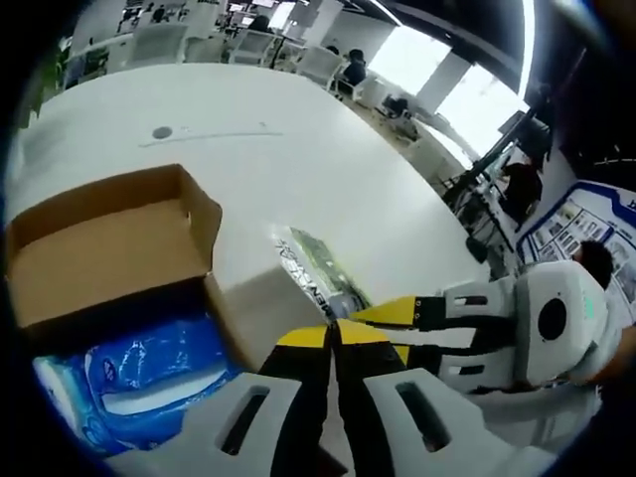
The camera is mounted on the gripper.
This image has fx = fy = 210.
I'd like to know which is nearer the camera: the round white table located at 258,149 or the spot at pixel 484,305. spot at pixel 484,305
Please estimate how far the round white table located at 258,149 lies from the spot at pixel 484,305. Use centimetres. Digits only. 37
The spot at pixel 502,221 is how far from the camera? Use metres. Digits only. 0.59
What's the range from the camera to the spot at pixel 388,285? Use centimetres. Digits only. 29
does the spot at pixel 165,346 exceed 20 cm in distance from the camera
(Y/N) N
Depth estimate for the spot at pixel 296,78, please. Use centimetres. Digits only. 77
